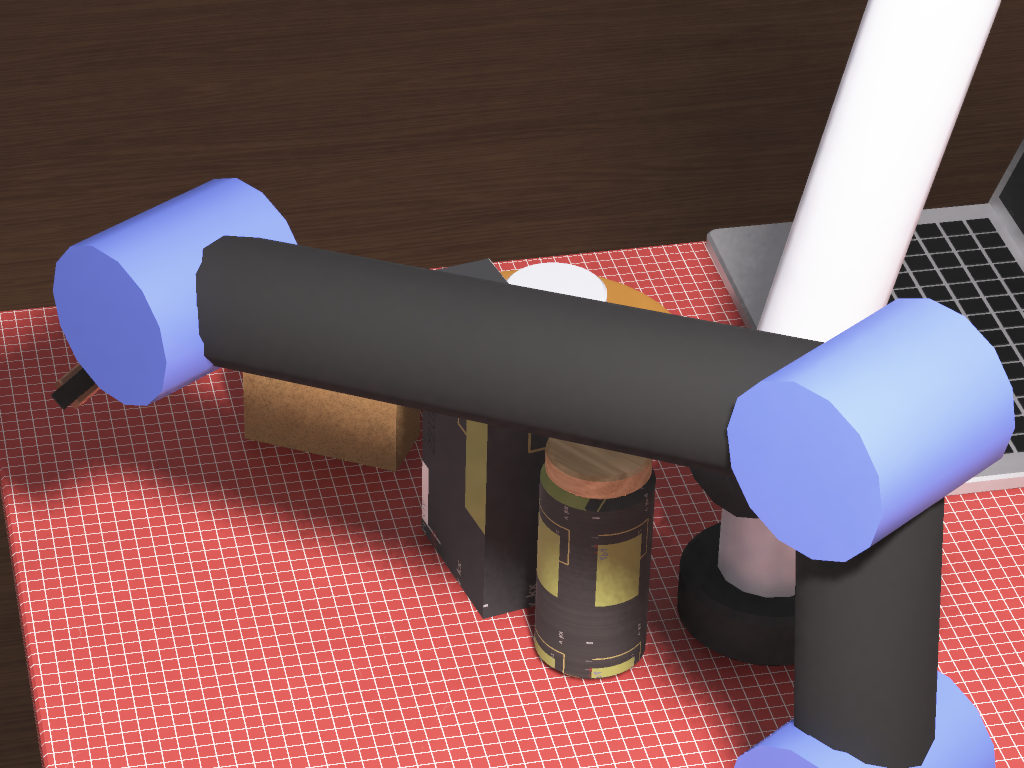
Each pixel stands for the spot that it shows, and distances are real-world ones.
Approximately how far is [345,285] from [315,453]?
17.04 inches

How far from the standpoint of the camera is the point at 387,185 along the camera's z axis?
3.916 metres

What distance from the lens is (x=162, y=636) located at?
1.762m

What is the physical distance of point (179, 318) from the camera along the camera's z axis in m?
1.516

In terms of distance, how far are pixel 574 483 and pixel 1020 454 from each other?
1.209 feet

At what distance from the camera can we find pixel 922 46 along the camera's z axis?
149.3 cm

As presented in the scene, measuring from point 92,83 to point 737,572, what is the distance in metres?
2.509

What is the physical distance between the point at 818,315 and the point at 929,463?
0.291 meters

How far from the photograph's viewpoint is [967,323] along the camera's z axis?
54.00 inches

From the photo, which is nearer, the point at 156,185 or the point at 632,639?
the point at 632,639

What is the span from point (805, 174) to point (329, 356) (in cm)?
253.1

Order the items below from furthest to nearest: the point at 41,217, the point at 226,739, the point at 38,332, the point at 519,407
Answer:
the point at 41,217 → the point at 38,332 → the point at 226,739 → the point at 519,407

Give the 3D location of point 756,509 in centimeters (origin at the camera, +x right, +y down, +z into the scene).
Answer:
(10.8, 5.5, 137.9)

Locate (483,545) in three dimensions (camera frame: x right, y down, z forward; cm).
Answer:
(-1.6, 9.0, 175.3)

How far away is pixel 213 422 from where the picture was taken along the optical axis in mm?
1935

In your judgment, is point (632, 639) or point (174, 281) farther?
point (632, 639)

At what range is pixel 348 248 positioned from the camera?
3792 mm

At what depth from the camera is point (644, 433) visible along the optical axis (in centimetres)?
140.4

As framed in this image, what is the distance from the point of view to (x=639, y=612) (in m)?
1.723

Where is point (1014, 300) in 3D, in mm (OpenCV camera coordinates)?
(329, -55, 2050)

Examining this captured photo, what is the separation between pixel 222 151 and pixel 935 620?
2.656 meters

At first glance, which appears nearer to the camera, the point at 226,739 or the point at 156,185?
the point at 226,739

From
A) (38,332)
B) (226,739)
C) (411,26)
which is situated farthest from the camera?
(411,26)
